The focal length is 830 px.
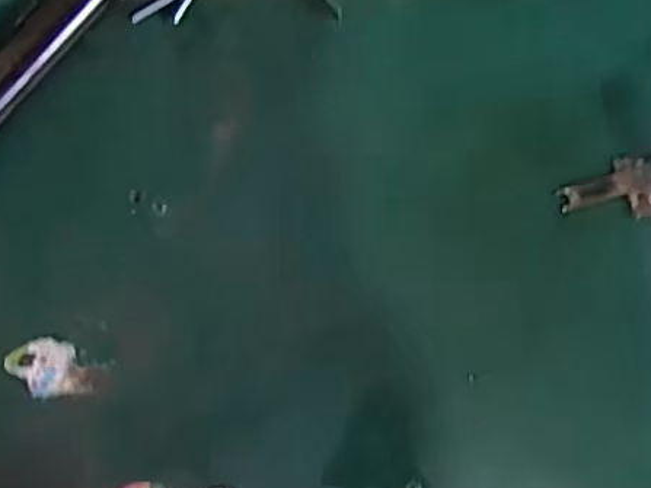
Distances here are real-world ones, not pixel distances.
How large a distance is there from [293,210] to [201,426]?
0.090 metres

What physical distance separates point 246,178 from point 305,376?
0.083m

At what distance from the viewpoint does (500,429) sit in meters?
0.308

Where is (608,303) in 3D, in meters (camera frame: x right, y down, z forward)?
(0.108, 0.023, 0.319)

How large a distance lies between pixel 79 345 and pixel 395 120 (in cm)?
15.3

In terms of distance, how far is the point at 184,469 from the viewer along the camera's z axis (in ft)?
1.000

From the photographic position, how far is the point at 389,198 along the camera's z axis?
32.8 centimetres

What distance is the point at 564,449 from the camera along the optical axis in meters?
0.305

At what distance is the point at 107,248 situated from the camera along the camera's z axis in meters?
0.331

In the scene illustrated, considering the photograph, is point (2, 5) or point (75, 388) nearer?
point (75, 388)

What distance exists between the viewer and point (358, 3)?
1.164 ft

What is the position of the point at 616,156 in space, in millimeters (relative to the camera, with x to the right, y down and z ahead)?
(117, -35, 334)

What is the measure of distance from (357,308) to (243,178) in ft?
0.229

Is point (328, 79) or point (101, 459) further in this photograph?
point (328, 79)

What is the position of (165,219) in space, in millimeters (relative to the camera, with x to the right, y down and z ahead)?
(-64, -10, 333)

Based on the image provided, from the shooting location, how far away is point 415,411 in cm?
31.0

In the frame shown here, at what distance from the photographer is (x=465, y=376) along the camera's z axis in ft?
1.029

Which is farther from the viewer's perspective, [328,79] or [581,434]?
[328,79]

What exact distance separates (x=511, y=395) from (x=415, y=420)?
0.037 metres

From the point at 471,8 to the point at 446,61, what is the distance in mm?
29

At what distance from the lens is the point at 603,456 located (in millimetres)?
304
